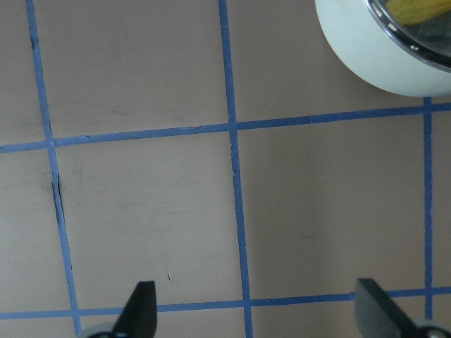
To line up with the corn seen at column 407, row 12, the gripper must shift right.
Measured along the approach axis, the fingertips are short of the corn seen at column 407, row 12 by 7.2 in.
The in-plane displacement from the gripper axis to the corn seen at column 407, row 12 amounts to 6.5 in right and 7.7 in up.
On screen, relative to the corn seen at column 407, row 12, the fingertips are lower.
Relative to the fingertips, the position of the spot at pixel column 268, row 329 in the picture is lower.
